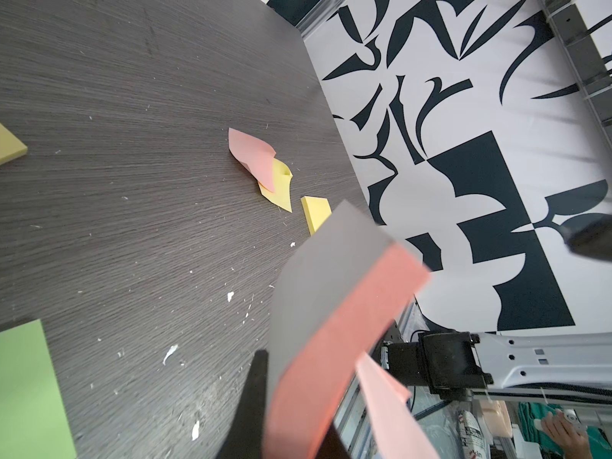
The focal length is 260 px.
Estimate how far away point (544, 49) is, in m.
0.511
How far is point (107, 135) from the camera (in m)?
0.222
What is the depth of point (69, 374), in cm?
15.9
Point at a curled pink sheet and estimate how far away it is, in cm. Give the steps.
Pixel: (253, 152)
Edge pixels: (229, 128), (272, 171)
Apparent size = √((272 − 229)² + (171 − 128)²) = 61 px
Physical size ≈ 8.1 cm
Distance = focal length × physical size ÷ apparent size = 260 × 8.1 ÷ 61 = 34.5 cm
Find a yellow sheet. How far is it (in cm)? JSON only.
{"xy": [278, 198], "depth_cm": 38.5}
